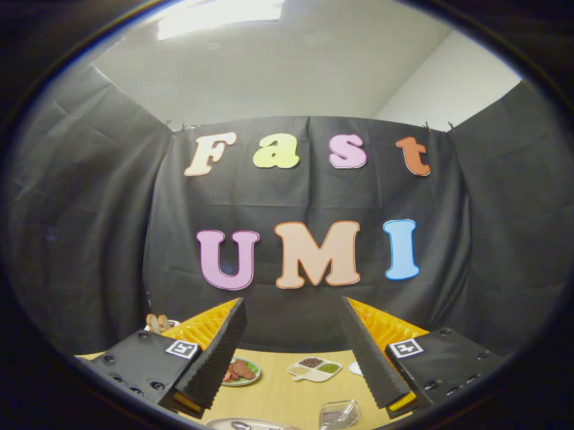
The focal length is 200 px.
1. How far does the camera sit from pixel column 461, row 199?
67.8 centimetres
2. Of the two, pixel column 314, row 240 and pixel column 199, row 161, which one is farther back?
pixel column 199, row 161
3. Find the real distance, not the image one, between pixel column 251, row 155 and pixel column 386, row 104.
209.2 centimetres
4. How far is it from pixel column 220, row 147 over to pixel column 461, row 199?
126.4 centimetres
5. nearer the camera? pixel column 251, row 155 or pixel column 386, row 104
pixel column 251, row 155
6. Would you say pixel column 220, row 147 lies more than 44 centimetres from where the camera is? Return a boolean.
true
